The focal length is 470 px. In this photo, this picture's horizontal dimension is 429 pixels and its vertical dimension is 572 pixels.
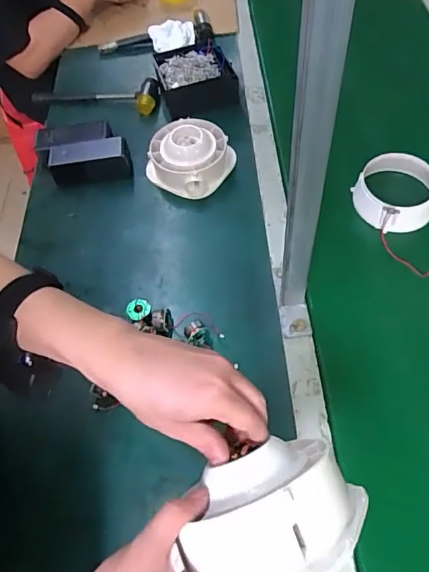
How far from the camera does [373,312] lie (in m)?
0.775

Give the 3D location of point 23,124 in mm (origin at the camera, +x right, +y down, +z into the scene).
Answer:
(-540, -459, 1310)

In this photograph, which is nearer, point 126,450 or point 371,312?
point 126,450

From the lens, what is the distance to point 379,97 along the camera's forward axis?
0.979 m

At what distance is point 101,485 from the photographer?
0.592m

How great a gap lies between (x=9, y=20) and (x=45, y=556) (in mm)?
961

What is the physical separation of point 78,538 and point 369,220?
57.2 centimetres

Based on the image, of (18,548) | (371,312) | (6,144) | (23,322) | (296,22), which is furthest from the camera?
(6,144)

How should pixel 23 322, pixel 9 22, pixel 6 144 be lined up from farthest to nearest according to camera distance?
pixel 6 144 > pixel 9 22 > pixel 23 322

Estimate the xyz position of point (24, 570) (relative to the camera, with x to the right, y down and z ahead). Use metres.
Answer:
(-0.199, 0.295, 0.545)

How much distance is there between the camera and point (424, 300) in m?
0.742

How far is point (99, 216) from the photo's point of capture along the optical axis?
0.769 m

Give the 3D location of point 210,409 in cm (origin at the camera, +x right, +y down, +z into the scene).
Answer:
(-0.2, 8.5, 34.4)

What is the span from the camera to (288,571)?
30.5 centimetres

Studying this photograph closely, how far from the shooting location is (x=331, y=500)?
1.079 feet

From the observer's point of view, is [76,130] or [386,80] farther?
[386,80]

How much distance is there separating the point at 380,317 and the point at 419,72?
1.823 ft

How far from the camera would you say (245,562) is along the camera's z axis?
315 millimetres

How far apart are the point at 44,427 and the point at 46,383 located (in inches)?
8.42

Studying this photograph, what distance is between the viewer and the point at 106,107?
2.920 ft

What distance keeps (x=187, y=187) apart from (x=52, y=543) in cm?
50.5

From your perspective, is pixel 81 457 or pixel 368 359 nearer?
pixel 81 457

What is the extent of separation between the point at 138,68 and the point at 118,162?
0.288 metres
